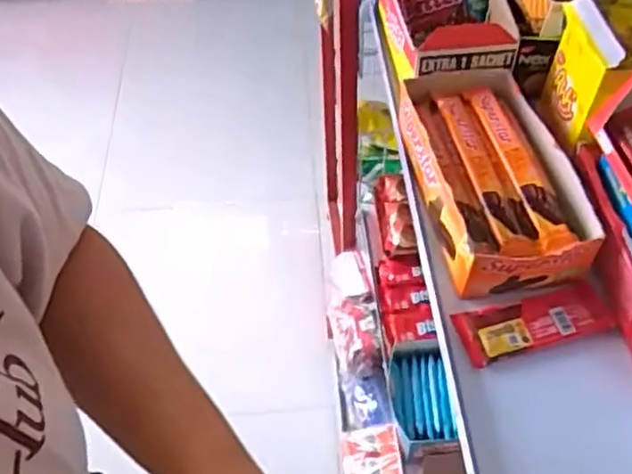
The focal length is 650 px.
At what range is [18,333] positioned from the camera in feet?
0.932

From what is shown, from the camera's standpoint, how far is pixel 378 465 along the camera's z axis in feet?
3.357

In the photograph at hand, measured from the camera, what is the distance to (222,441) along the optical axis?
1.145 ft

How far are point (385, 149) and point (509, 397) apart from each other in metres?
0.809

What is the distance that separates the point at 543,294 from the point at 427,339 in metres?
0.358

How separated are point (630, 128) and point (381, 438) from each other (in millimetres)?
695

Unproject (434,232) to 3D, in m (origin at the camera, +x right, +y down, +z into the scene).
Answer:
(0.102, -0.004, 0.557)

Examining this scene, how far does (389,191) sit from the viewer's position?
1019 millimetres

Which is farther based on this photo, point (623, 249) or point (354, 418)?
point (354, 418)

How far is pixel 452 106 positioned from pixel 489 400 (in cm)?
27.3

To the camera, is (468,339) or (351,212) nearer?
(468,339)

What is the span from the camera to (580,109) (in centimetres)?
56.4

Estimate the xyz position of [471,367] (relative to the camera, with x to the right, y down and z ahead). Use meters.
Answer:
(0.118, 0.099, 0.494)

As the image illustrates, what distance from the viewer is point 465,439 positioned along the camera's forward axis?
478 mm

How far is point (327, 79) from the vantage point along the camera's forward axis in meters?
1.355

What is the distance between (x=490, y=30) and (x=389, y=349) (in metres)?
0.470

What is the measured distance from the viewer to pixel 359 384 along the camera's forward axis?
1148mm

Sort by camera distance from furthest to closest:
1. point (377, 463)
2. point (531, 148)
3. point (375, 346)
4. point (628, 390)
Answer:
1. point (375, 346)
2. point (377, 463)
3. point (531, 148)
4. point (628, 390)

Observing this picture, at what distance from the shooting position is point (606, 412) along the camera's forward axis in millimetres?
467

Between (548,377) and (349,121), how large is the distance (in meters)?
0.656

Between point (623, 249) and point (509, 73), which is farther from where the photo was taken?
point (509, 73)

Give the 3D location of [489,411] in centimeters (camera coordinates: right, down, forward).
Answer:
(12.9, 12.9, 48.0)

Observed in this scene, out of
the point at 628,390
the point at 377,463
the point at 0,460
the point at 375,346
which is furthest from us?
the point at 375,346
